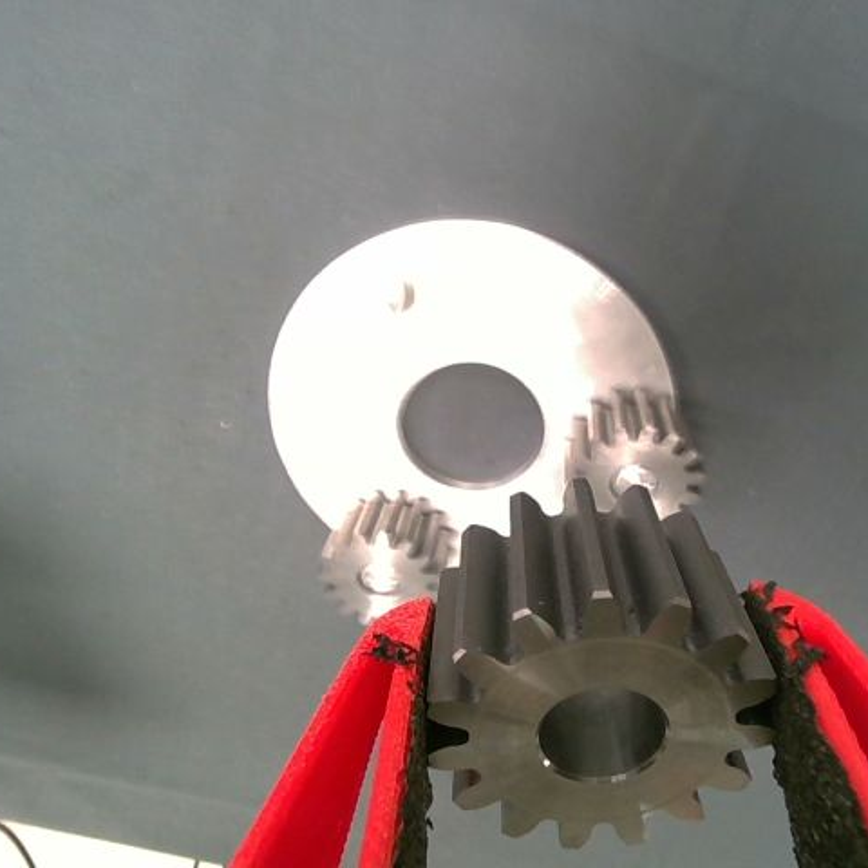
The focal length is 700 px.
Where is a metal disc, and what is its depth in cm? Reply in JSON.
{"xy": [429, 297], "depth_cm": 21.4}
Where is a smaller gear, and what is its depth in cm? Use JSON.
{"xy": [393, 543], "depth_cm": 22.8}
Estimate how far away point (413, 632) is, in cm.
8.3
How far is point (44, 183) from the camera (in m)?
0.214
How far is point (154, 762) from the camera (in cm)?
34.6
